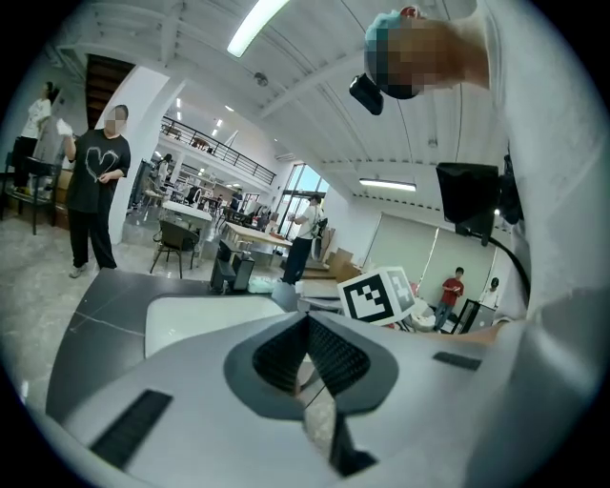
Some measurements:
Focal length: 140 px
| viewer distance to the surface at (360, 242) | 3.2 m |
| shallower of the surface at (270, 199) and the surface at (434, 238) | the surface at (434, 238) |
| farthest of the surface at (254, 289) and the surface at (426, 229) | the surface at (426, 229) |
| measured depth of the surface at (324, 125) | 1.5 m |
